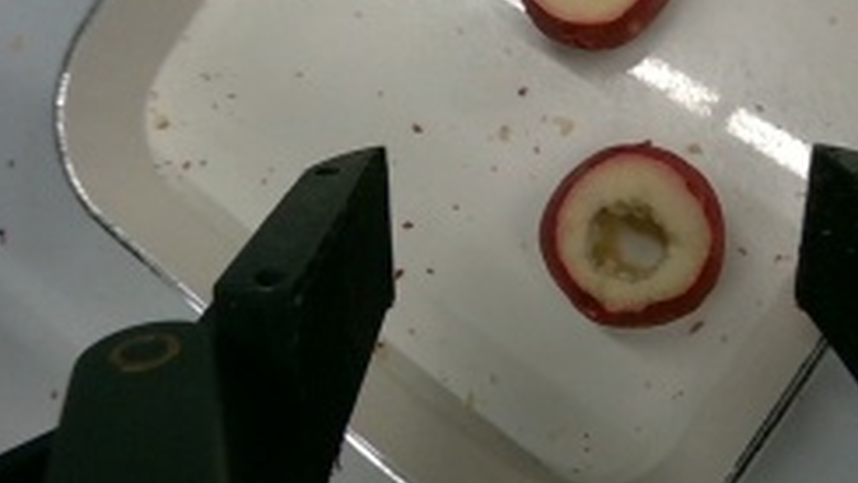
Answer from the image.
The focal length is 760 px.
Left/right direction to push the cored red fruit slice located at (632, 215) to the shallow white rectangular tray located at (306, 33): left.
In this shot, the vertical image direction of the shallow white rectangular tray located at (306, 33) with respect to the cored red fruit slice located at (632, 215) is up.
